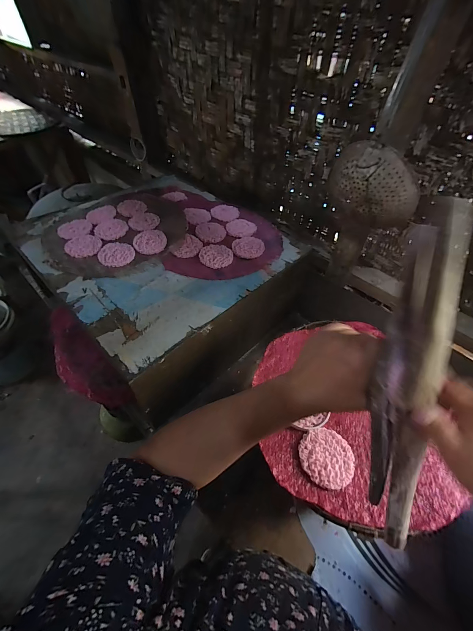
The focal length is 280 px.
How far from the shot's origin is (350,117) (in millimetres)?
647

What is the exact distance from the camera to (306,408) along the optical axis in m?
0.281

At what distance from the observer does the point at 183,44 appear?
33.26 inches

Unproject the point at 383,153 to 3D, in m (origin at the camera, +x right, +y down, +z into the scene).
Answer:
(0.255, -0.280, 0.479)

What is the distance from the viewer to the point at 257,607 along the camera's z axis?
9.37 inches

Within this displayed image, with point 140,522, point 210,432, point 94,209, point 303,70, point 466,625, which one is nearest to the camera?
point 140,522

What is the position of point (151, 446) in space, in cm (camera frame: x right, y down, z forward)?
(-9.3, 14.4, 30.6)

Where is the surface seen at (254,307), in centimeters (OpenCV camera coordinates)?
(4.4, -1.8, 65.7)

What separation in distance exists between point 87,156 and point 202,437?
1.723 m

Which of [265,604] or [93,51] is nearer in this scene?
[265,604]

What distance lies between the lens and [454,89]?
51.8 centimetres

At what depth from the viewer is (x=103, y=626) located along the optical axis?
6.54 inches

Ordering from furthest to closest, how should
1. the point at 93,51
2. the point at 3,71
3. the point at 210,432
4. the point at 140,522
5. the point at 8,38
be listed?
the point at 3,71 > the point at 8,38 > the point at 93,51 > the point at 210,432 > the point at 140,522

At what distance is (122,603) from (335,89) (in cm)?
88.2

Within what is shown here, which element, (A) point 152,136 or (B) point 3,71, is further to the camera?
(B) point 3,71

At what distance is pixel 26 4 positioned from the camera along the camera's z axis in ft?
4.006

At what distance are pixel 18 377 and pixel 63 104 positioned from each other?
1.497 m

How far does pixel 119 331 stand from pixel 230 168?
30.36 inches

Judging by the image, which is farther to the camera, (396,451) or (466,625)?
(466,625)

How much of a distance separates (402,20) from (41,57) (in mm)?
1764

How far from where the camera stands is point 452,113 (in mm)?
539

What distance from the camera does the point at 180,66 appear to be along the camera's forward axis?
89.7 centimetres

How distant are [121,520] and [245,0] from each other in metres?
1.021
